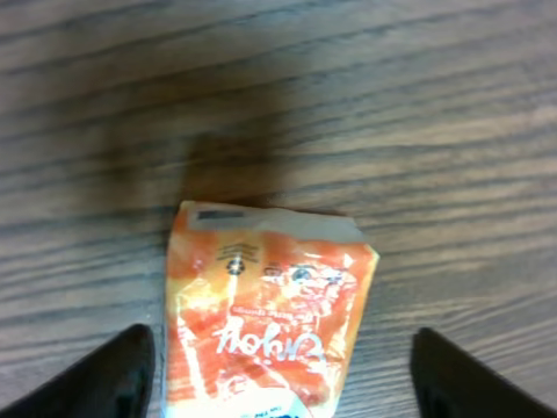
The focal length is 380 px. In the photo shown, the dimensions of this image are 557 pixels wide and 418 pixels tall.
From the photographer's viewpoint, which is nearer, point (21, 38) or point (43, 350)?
point (21, 38)

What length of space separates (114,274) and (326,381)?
7.1cm

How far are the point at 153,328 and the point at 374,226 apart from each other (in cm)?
8.0

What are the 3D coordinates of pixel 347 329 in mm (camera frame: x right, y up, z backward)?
(19, -33, -102)

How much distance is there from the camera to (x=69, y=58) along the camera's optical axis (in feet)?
0.31

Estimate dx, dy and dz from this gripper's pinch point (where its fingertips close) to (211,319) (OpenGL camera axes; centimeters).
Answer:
(-1.9, 0.6, -0.1)

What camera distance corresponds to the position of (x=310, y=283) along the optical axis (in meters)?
0.10

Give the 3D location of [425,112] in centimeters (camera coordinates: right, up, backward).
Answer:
(4.4, 2.9, -11.2)

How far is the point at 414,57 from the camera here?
105 mm

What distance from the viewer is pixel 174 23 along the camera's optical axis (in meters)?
0.09

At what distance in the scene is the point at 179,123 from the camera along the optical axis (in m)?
0.10

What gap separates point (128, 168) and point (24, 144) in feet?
0.09

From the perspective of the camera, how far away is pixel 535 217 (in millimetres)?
131

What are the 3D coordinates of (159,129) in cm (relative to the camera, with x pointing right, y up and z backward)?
(-3.2, 2.2, -10.3)

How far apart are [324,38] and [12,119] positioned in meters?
0.08

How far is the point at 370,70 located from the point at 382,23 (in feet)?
0.04

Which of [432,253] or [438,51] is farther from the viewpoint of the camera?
[432,253]

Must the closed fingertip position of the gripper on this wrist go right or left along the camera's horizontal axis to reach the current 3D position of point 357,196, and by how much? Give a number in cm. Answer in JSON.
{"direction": "right", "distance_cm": 2.4}

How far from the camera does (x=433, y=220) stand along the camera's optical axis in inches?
4.94

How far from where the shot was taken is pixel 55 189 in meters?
0.10

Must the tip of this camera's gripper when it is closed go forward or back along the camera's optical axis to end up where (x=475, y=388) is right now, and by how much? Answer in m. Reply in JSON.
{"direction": "back", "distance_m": 0.030}

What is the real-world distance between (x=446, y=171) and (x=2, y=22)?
0.13 metres

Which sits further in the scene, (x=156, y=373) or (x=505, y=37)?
(x=156, y=373)

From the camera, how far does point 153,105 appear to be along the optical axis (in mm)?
100

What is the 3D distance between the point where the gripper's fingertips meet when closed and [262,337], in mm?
8
